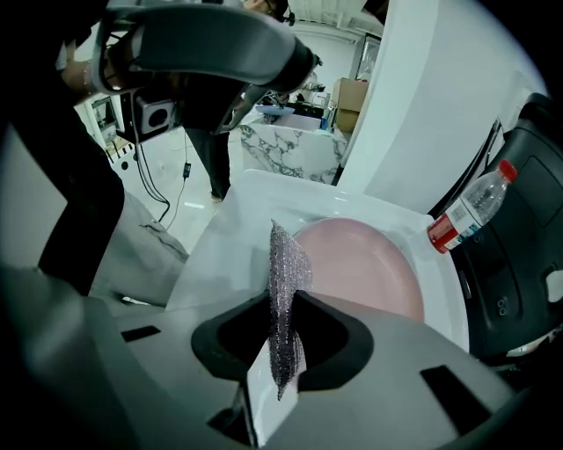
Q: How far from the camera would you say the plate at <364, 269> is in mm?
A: I'd estimate 182 millimeters.
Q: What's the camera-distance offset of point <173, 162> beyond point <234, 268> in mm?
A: Just about 1381 millimeters.
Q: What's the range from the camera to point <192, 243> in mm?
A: Its depth is about 1002 millimeters.
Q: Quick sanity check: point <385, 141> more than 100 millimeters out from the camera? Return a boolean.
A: True
